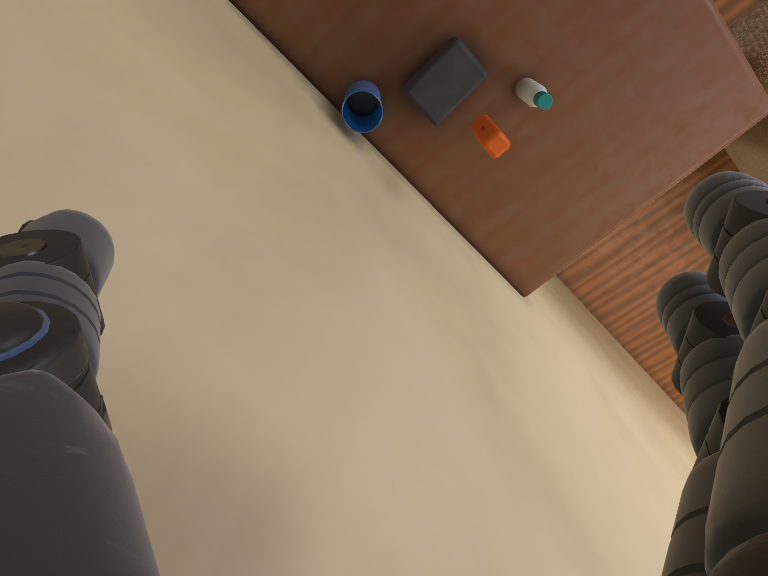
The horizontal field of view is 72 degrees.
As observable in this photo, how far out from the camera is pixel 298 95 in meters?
0.855

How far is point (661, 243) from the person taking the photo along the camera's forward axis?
2145mm

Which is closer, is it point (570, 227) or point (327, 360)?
point (327, 360)

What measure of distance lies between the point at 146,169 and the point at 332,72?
0.683 metres

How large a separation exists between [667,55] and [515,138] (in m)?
0.301

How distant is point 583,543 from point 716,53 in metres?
0.911

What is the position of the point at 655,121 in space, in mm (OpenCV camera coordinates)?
(527, -323, 1035)

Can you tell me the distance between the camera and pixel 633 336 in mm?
2371

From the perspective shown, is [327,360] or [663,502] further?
[663,502]

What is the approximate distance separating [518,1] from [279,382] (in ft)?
2.850

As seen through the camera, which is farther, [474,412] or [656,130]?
[656,130]

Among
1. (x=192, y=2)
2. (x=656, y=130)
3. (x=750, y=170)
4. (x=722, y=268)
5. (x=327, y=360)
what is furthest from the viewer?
(x=750, y=170)

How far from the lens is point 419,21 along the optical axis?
3.084ft

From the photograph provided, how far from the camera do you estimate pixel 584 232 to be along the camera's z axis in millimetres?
1149

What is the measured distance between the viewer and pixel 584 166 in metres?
1.077

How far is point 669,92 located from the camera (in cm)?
100.9

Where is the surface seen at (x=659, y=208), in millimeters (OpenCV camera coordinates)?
(1070, -309, 2070)

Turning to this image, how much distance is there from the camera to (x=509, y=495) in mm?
480

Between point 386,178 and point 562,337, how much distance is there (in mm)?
628

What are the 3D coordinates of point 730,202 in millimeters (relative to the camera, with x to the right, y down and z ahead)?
(83, -21, 128)

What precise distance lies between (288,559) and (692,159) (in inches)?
44.41

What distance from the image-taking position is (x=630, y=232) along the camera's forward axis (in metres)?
2.118

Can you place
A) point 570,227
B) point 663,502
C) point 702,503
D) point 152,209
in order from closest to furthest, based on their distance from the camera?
point 702,503 < point 152,209 < point 663,502 < point 570,227
